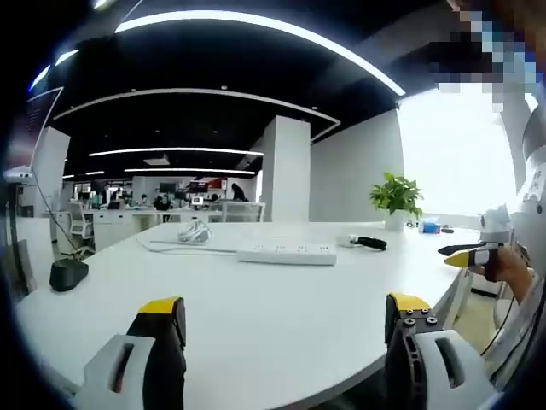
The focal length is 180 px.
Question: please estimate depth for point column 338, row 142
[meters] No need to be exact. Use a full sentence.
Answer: Point column 338, row 142 lies at roughly 3.3 m from the camera.

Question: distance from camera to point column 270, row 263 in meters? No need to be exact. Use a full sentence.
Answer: The image puts point column 270, row 263 at a depth of 0.4 m.

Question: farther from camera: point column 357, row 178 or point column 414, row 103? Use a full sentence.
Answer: Given point column 357, row 178 and point column 414, row 103, the farther one from the lens is point column 357, row 178.

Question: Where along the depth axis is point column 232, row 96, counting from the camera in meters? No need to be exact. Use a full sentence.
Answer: From the look of it, point column 232, row 96 is 2.6 m from the camera.

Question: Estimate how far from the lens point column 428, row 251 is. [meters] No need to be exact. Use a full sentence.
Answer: Point column 428, row 251 appears at a camera distance of 0.4 m.

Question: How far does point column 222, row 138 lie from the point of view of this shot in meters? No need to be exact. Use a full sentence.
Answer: Point column 222, row 138 lies at roughly 4.2 m from the camera.

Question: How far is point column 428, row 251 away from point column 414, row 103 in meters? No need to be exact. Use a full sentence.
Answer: The direct distance between point column 428, row 251 and point column 414, row 103 works out to 2.7 m.

